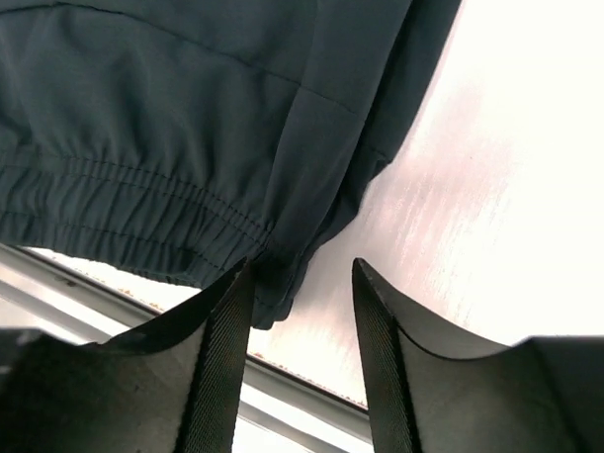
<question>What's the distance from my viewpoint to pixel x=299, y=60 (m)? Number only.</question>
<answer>0.145</answer>
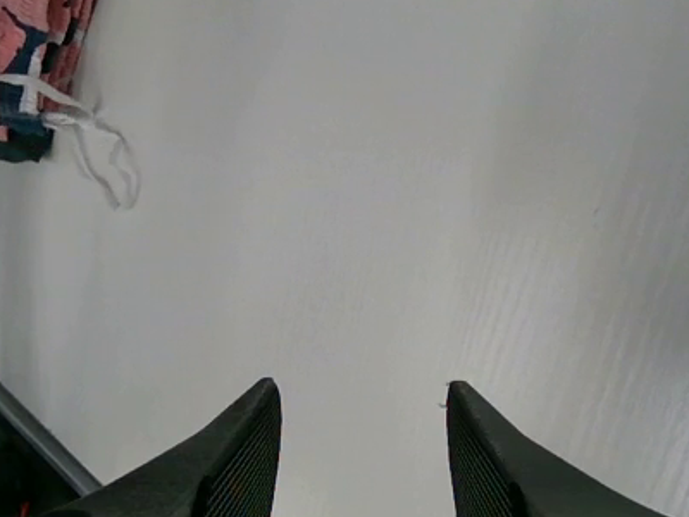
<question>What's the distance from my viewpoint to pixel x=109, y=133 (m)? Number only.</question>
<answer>0.453</answer>
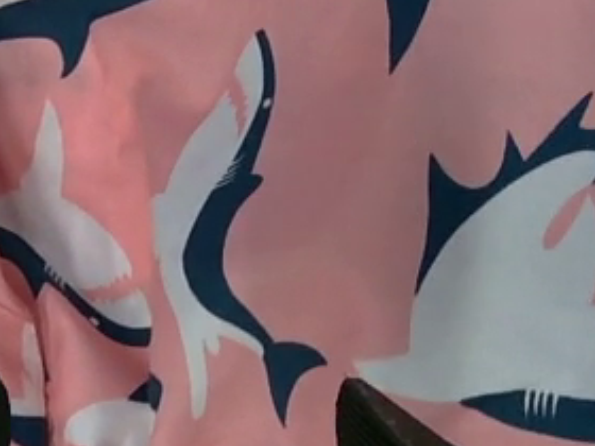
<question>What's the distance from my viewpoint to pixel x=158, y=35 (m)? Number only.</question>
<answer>0.290</answer>
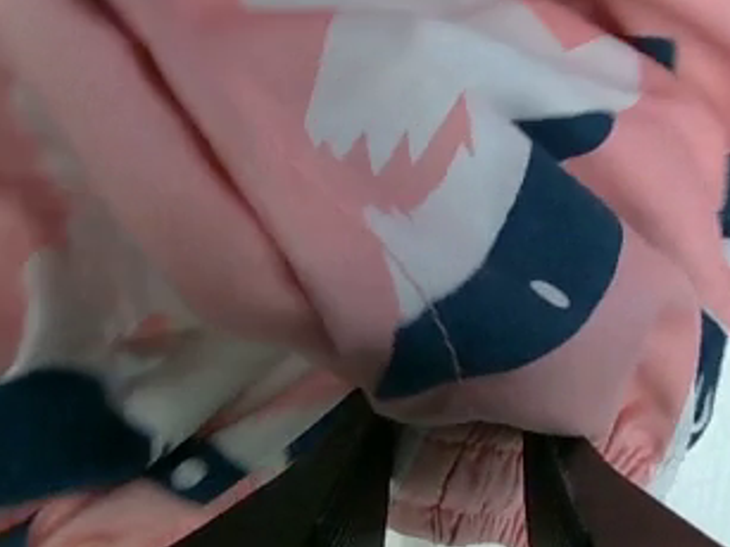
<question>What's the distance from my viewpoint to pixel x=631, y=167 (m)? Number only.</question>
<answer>0.152</answer>
